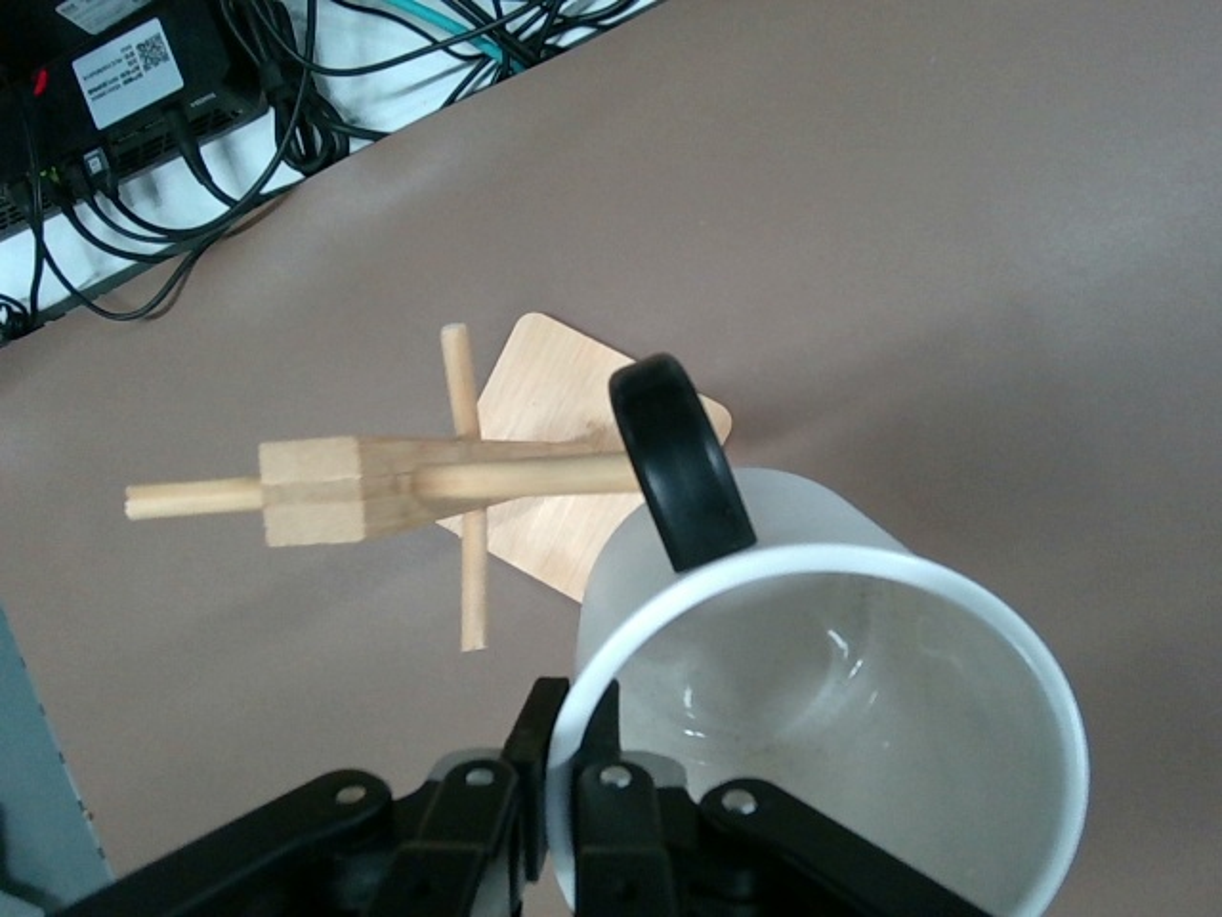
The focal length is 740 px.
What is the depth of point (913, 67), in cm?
47.5
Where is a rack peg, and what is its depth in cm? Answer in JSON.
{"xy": [516, 476], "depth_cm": 19.7}
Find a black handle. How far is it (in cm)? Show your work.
Position in the image: (676, 459)
Opposite edges: (639, 359), (716, 559)
Span in the image = √((716 − 639)² + (559 − 359)²) = 214 px
Physical span ≈ 3.6 cm
Distance = focal length × physical span / span in the image = 740 × 3.6 / 214 = 12.4 cm
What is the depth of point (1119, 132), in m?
0.46
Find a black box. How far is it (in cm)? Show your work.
Position in the image: (134, 77)
Opposite edges: (86, 43), (147, 166)
Span in the image = √((147 − 86)² + (166 − 43)²) = 137 px
Physical span ≈ 9.8 cm
Distance = focal length × physical span / span in the image = 740 × 9.8 / 137 = 52.9 cm
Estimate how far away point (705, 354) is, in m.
0.50
